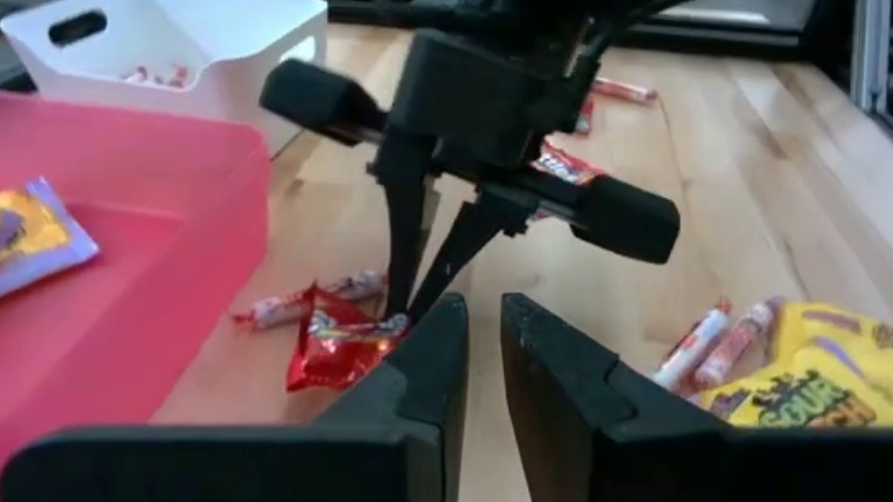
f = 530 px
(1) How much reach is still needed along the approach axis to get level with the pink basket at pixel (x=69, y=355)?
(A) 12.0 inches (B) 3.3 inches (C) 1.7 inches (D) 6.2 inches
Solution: C
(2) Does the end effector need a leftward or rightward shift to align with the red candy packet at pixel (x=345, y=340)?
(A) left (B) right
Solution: A
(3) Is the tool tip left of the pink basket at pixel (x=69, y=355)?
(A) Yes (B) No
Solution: B
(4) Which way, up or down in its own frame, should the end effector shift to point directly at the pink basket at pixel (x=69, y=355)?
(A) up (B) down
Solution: B
